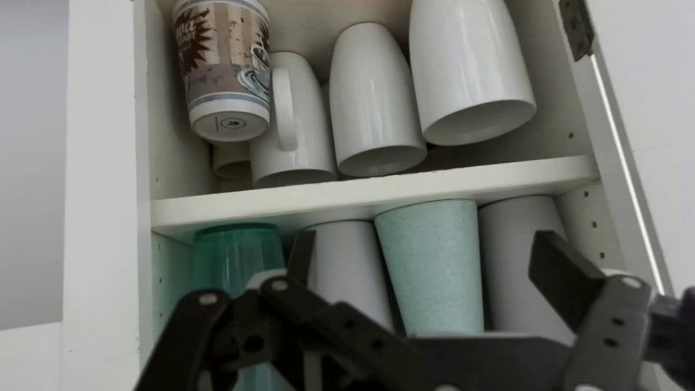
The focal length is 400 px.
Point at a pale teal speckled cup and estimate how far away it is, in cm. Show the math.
Location: (428, 229)
Edge pixels: (388, 271), (480, 265)
Span in pixels = √((480 − 388)² + (271 − 265)²) = 92 px
True span ≈ 7.2 cm
Distance = focal length × true span / span in pixels = 400 × 7.2 / 92 = 31.3 cm
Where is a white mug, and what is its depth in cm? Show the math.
Location: (476, 102)
Edge pixels: (412, 76), (522, 58)
Span in pixels = √((522 − 412)² + (76 − 58)²) = 111 px
True span ≈ 9.3 cm
Distance = focal length × true span / span in pixels = 400 × 9.3 / 111 = 33.5 cm
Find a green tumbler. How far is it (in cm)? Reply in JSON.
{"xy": [237, 248], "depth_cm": 28.9}
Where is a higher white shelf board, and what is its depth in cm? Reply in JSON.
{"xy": [295, 207], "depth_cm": 27.5}
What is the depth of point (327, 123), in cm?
44.6
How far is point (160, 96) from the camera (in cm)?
33.3
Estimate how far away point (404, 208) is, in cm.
30.9
